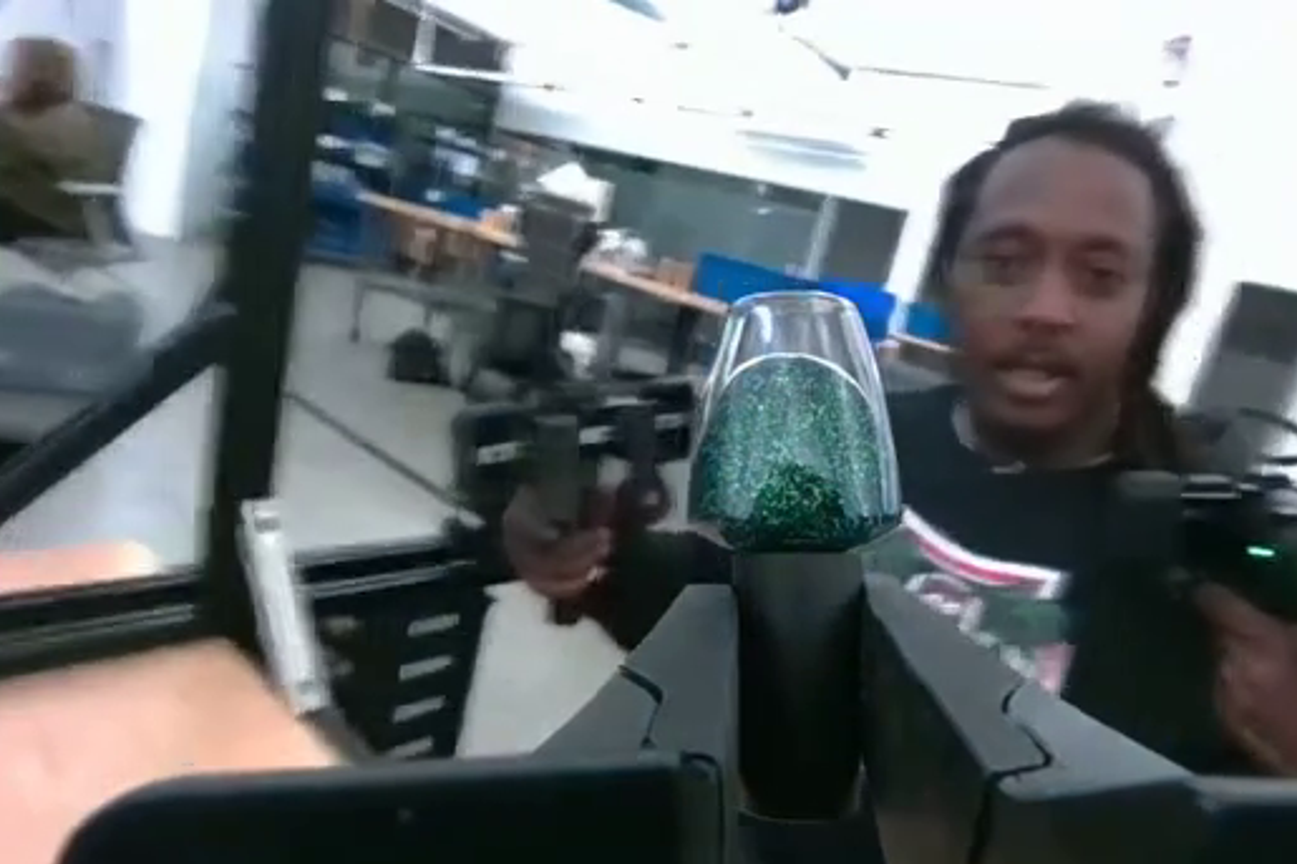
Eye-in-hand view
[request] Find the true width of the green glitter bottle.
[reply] 0.9 inches.
